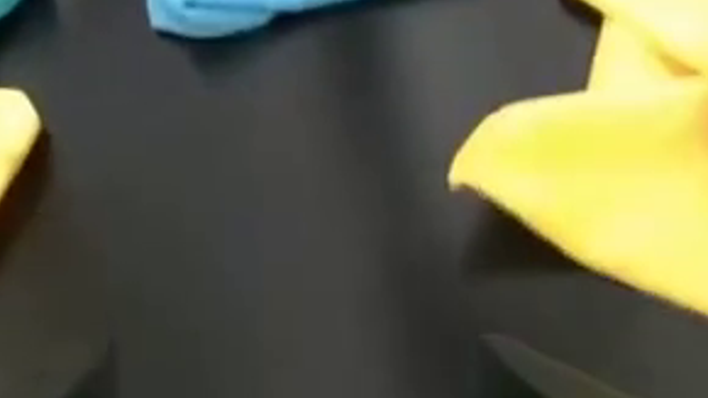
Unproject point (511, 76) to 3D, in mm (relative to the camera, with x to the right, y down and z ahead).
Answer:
(72, -57, 390)

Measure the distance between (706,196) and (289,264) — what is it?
0.16 meters

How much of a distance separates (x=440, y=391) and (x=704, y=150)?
13.9cm

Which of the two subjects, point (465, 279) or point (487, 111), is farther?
point (487, 111)

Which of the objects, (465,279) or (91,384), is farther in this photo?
(465,279)

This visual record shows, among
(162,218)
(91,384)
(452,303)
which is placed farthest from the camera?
(162,218)

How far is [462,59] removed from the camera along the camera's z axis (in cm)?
40.2

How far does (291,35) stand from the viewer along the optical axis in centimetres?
43.6

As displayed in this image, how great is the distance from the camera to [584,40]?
0.40 m

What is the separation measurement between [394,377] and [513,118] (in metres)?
0.12

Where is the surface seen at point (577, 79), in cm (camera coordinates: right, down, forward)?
(9.9, -5.4, 38.1)

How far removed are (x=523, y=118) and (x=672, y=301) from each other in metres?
0.09

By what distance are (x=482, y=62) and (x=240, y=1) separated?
13.5 cm

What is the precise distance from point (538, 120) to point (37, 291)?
0.24 metres

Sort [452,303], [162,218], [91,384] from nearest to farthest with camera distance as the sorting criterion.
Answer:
[91,384] < [452,303] < [162,218]

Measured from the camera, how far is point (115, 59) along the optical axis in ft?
1.49

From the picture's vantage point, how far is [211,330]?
0.33 meters

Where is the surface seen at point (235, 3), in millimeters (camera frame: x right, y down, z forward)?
(-66, -107, 433)

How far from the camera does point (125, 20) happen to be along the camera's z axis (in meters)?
0.47

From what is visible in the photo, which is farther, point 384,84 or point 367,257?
point 384,84

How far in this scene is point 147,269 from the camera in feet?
1.18

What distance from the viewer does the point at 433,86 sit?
39.5 cm

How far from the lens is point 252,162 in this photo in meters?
0.39
